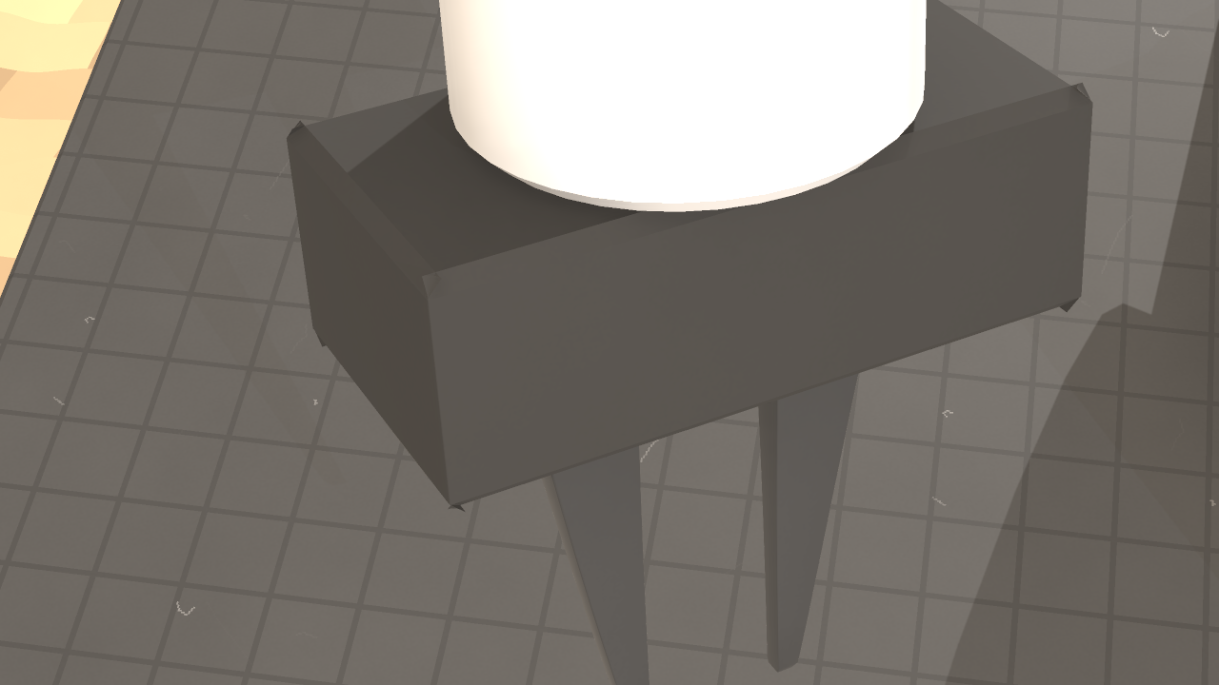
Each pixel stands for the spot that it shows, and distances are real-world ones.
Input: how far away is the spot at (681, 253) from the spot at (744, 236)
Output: 1 cm
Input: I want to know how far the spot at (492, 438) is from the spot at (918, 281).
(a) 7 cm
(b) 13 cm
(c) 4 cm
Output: (a)
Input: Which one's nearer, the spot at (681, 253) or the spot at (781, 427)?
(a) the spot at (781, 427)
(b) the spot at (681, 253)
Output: (b)
